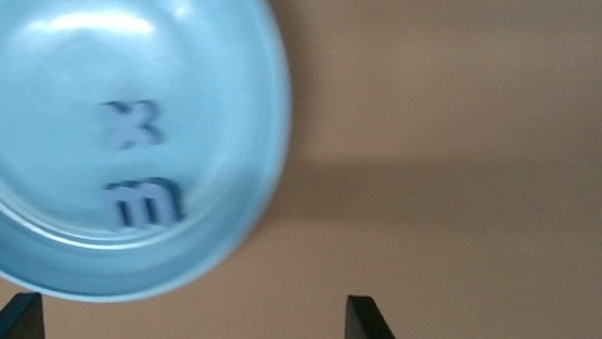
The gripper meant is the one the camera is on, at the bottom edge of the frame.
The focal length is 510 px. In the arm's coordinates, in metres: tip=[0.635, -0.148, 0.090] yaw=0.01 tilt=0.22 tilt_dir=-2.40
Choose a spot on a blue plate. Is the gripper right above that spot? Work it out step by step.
Blue plate: pixel (77, 68)
Going straight down, the gripper lands at: (229, 231)
Gap right in the picture ≈ -0.074 m
Gap up in the picture ≈ 0.072 m
Picture right, in the arm's axes = (cos(yaw), sin(yaw)) = (cos(0.01), sin(0.01)) = (1.000, 0.010)
Picture up, in the arm's axes = (-sin(yaw), cos(yaw)) = (-0.010, 1.000)
Move = gap right × picture right + gap up × picture up = -0.074 × (1.000, 0.010) + 0.072 × (-0.010, 1.000) = (-0.075, 0.071) m
New position = tip + move = (0.635, -0.148) + (-0.075, 0.071) = (0.560, -0.077) m
Distance to move = √((-0.075)² + 0.071²) = 0.103 m
Lined up (within 0.02 m)? 0.103 ≥ 0.02, so no
